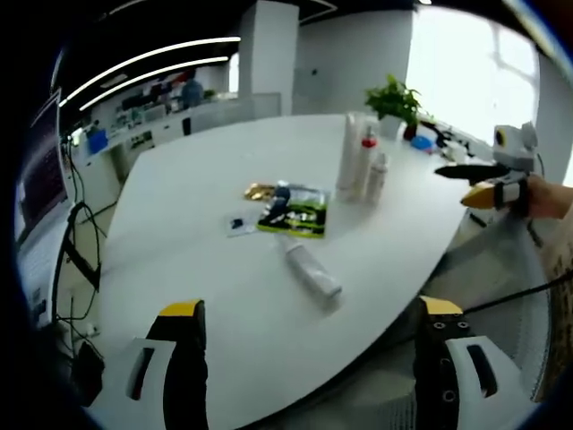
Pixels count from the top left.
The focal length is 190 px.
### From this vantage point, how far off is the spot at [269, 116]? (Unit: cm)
178.8 centimetres.

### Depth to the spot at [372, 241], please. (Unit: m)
0.310 metres.

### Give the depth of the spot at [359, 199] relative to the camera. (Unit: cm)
40.4 centimetres.

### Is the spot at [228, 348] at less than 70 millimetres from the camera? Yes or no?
No.

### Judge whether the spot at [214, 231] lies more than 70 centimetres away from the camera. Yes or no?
No.

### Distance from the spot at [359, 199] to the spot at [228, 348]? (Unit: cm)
36.7 centimetres.

